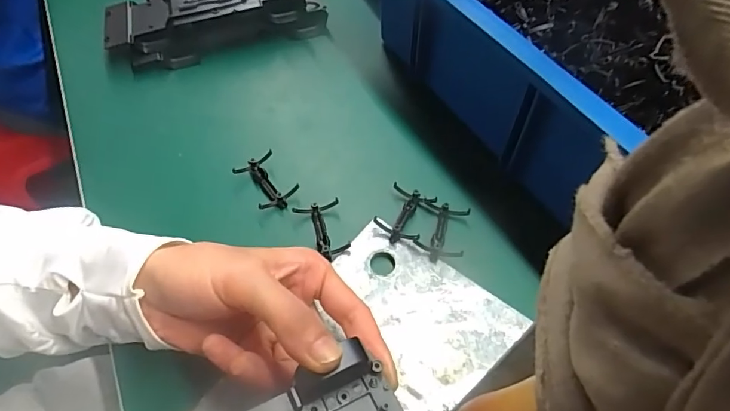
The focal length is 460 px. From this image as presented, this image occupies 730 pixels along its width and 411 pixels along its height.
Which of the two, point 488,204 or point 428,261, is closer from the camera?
point 428,261

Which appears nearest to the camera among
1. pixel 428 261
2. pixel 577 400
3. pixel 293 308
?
pixel 577 400

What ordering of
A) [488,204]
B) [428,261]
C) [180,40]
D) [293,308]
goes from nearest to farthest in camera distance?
[293,308] → [428,261] → [488,204] → [180,40]

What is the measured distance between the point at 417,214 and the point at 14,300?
0.876 ft

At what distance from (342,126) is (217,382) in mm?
234

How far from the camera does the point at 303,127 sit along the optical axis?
40.9 centimetres

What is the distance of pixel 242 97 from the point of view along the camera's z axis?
1.420ft

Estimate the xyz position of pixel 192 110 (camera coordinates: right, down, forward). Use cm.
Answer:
(-16.1, -8.9, 42.6)

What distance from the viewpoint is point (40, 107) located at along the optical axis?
27.49 inches

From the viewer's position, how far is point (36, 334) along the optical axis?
0.277m

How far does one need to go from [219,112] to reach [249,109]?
0.028 m

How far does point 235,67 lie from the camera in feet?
1.490

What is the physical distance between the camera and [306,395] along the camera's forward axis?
0.716 ft

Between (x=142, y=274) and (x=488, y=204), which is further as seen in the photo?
(x=488, y=204)

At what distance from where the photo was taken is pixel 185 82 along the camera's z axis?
443 mm

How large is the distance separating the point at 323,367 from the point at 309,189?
7.28 inches

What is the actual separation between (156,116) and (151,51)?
2.74 inches

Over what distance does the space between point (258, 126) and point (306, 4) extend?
0.147 metres

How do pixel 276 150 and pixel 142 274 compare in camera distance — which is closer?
pixel 142 274

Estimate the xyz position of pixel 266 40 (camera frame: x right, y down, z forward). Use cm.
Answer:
(-10.0, -16.8, 46.4)

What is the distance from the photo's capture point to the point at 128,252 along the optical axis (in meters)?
0.244

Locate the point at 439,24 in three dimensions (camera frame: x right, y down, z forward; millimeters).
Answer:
(56, -136, 344)

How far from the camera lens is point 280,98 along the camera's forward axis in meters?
0.432
